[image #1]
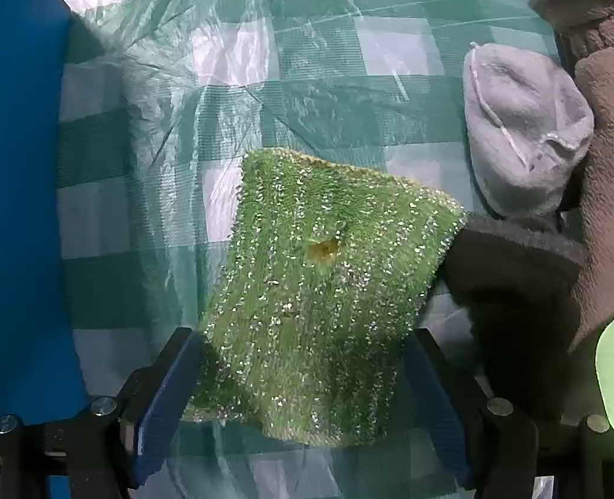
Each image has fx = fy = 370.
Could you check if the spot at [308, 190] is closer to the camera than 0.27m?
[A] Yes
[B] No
A
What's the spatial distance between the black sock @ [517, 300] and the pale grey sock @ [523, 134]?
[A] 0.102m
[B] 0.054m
B
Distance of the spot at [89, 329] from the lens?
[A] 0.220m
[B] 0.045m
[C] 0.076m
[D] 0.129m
D
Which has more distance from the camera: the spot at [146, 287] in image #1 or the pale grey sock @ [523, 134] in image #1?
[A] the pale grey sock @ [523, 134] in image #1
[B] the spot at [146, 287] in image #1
B
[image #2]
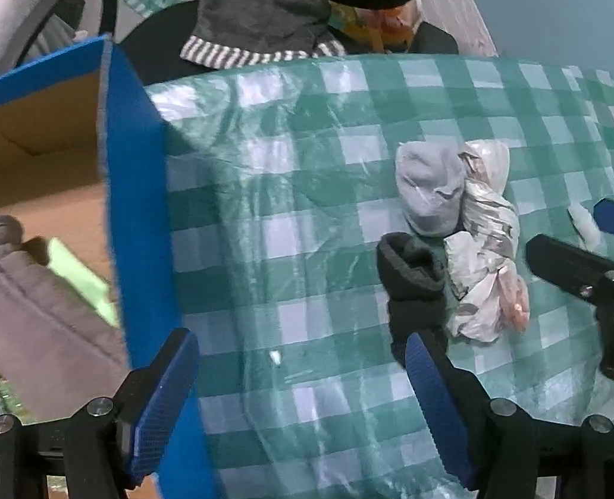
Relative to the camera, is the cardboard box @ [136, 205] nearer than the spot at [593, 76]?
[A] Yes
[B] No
A
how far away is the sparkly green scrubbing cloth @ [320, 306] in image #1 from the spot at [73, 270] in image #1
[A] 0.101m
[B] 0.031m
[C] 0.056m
A
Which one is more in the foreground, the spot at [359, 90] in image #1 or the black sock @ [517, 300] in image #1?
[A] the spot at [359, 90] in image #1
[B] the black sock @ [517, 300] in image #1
B
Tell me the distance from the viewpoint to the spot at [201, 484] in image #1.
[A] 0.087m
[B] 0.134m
B
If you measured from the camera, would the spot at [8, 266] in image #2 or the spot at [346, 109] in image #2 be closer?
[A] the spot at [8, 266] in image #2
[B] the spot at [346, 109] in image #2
A
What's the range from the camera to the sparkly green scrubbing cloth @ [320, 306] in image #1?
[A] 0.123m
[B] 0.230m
A
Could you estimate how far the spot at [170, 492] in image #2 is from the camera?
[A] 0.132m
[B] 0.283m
A
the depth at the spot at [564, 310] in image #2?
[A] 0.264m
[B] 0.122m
A
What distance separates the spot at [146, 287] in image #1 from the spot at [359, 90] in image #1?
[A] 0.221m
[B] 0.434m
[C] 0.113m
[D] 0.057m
C
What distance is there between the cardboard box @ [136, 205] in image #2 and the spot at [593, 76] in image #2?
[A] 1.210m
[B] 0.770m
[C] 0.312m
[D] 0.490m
D
